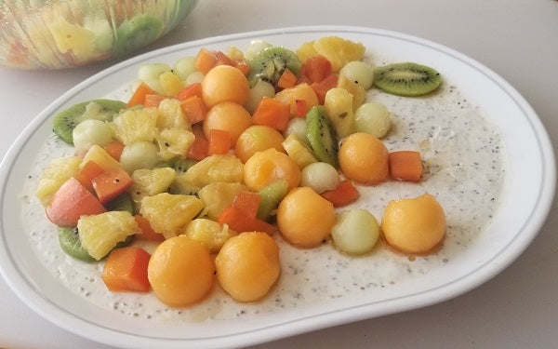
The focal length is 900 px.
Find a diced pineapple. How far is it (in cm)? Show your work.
Pixel: (170, 212)
Opposite edges: (141, 214), (203, 208)
Apparent size = sqrt((203 - 141)^2 + (214 - 208)^2) = 62 px
True size: about 2.8 cm
Distance from the camera = focal length * true size / apparent size = 900 * 2.8 / 62 = 40.6 cm
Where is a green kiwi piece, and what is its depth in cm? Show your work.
Pixel: (80, 115)
Opposite edges: (52, 128), (123, 101)
Apparent size = sqrt((123 - 52)^2 + (128 - 101)^2) = 76 px
True size: about 4.0 cm
Distance from the camera = focal length * true size / apparent size = 900 * 4.0 / 76 = 47.4 cm
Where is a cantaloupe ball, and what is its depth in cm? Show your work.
Pixel: (248, 265)
Opposite edges: (234, 298), (261, 232)
Apparent size = sqrt((261 - 234)^2 + (298 - 232)^2) = 71 px
True size: about 3.0 cm
Distance from the camera = focal length * true size / apparent size = 900 * 3.0 / 71 = 38.0 cm
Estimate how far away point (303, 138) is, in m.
0.456
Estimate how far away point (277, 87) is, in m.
0.494
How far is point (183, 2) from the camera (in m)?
0.554
